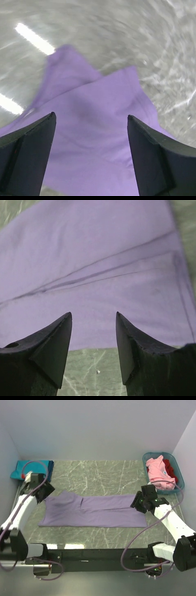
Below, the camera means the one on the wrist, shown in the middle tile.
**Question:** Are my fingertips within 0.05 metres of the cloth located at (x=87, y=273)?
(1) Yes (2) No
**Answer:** 2

